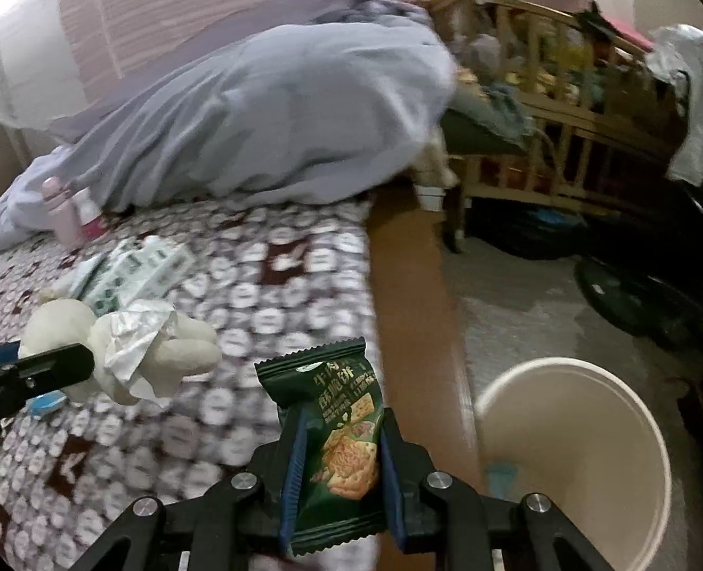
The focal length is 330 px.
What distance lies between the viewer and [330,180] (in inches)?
12.99

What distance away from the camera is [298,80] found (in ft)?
0.905

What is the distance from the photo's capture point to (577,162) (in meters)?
0.770

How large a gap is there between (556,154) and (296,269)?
2.893 ft

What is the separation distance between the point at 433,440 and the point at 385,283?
142 mm

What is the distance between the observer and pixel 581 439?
0.314 meters

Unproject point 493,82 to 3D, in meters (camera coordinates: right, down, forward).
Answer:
(0.362, -0.532, 0.666)

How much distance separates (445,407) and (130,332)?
181mm

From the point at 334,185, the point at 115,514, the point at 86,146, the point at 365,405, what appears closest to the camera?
the point at 365,405

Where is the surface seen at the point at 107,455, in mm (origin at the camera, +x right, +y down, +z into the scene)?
(-181, 118, 169)

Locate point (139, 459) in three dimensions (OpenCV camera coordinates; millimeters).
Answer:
(-136, 107, 156)

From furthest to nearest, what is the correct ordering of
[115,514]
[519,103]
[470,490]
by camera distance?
1. [519,103]
2. [115,514]
3. [470,490]

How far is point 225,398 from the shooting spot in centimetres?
20.1

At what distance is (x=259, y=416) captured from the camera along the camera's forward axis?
18.7 centimetres

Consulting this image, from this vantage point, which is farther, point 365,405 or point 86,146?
point 86,146

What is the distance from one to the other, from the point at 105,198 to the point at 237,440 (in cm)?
52.4

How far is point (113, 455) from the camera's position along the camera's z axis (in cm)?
16.9

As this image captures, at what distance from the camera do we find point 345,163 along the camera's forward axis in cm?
32.6

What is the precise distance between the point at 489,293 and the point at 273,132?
76.7 centimetres

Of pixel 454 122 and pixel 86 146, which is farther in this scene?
pixel 86 146

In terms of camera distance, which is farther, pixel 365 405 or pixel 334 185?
pixel 334 185

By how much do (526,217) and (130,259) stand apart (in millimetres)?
1010

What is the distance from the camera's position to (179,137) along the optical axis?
32.9 centimetres
